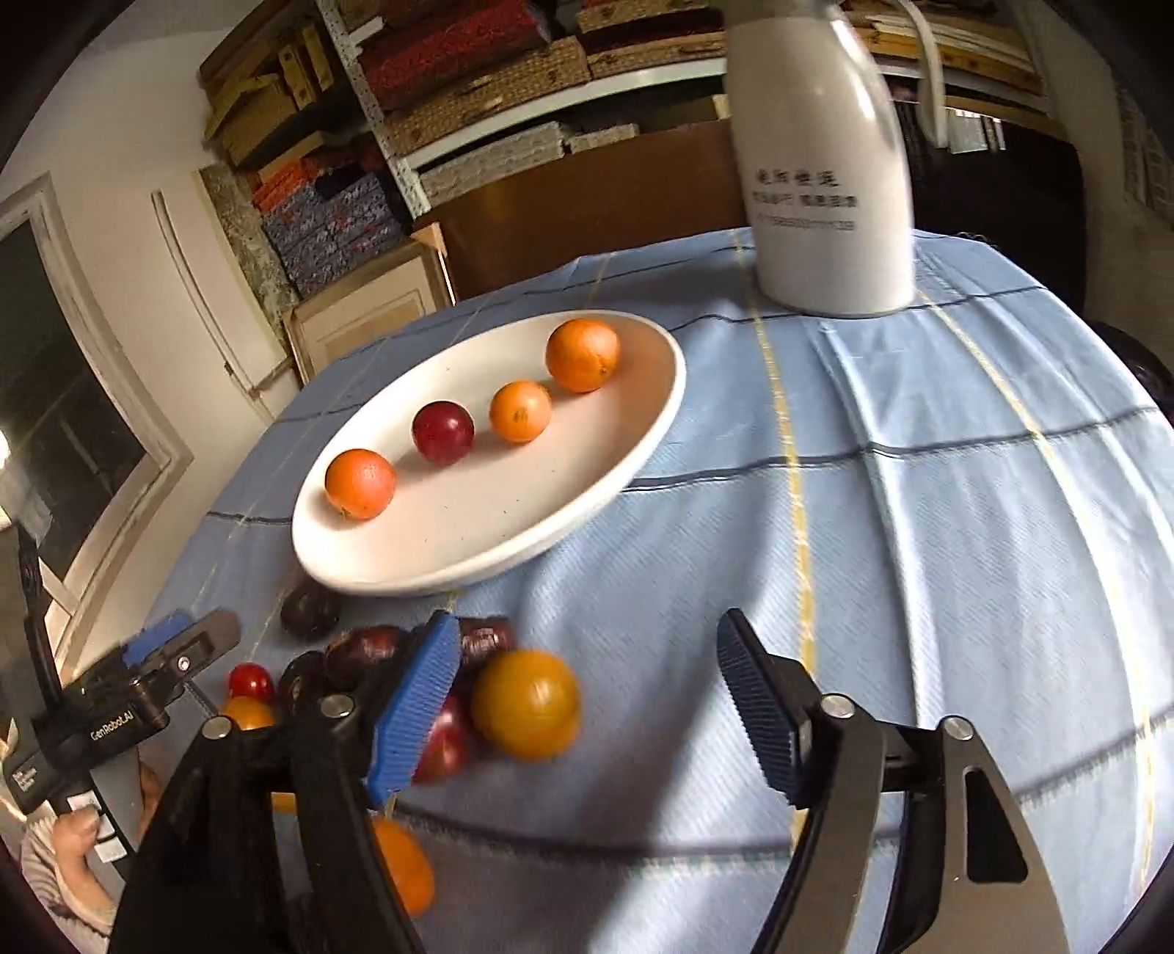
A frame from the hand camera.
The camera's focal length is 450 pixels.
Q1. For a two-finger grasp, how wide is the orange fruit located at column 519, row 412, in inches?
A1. 1.3 inches.

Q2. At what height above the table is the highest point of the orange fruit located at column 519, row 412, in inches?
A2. 1.6 inches.

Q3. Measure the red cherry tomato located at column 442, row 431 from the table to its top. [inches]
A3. 1.7 inches.

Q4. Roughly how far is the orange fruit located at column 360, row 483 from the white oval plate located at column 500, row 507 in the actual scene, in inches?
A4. 3.3 inches.

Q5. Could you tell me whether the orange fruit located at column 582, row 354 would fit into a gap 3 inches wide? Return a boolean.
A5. True

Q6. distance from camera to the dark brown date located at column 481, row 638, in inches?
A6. 5.9 inches.

